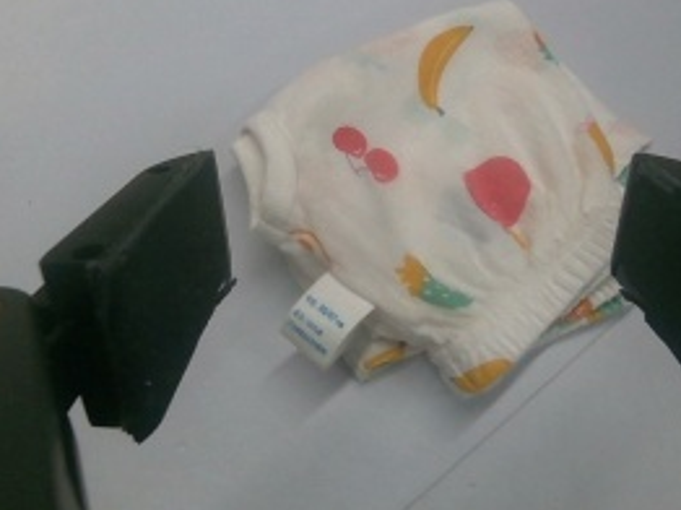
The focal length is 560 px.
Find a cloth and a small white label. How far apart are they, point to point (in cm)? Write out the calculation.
Cloth: at (432, 157), depth ≈ 23.3 cm
Small white label: at (331, 310), depth ≈ 17.9 cm
Difference across the image ≈ 6.8 cm
Depth difference = 23.3 - 17.9 = 5.4 cm
Distance = √(difference across the image² + depth difference²) = √(6.8² + 5.4²) = 8.7 cm
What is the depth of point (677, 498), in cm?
18.9
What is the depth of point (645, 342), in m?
0.213
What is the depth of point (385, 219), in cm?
20.6
